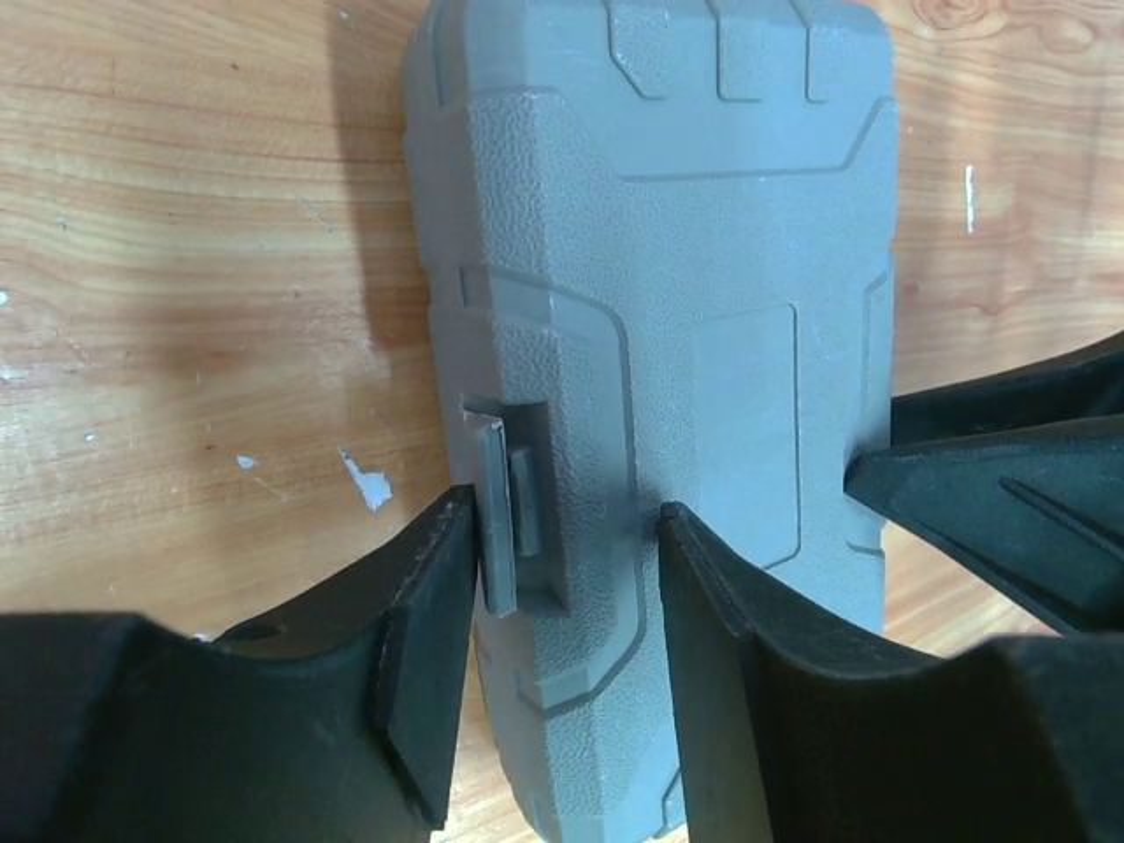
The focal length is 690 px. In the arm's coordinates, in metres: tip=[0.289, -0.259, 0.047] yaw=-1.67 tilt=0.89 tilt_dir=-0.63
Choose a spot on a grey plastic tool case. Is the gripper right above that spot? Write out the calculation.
Grey plastic tool case: at (654, 183)
Going straight down, the gripper lands at: (569, 512)
Offset right in the image ≈ 0.008 m
Offset up in the image ≈ 0.067 m
Image right, in the arm's axes = (cos(yaw), sin(yaw)) = (cos(-1.67), sin(-1.67)) = (-0.099, -0.995)
Image up, in the arm's axes = (-sin(yaw), cos(yaw)) = (0.995, -0.099)
Move = offset right × image right + offset up × image up = 0.008 × (-0.099, -0.995) + 0.067 × (0.995, -0.099) = (0.066, -0.015) m
Target = tip + move = (0.289, -0.259) + (0.066, -0.015) = (0.355, -0.274) m
Length of the move = √(0.066² + (-0.015)²) = 0.068 m
Lined up (within 0.02 m)? 0.068 ≥ 0.02, so no
